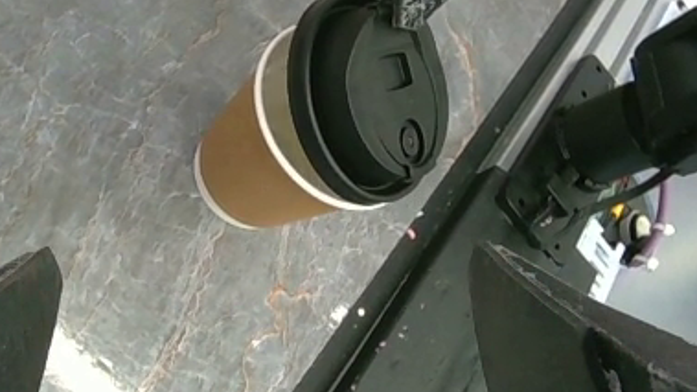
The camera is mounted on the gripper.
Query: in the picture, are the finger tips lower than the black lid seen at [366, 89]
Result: Yes.
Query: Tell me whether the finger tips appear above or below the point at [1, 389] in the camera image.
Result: In the camera image, the finger tips are above the point at [1, 389].
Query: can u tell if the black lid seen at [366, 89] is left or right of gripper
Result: Right, judging by the image.
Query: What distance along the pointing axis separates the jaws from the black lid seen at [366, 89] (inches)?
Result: I'd say 4.7 inches.
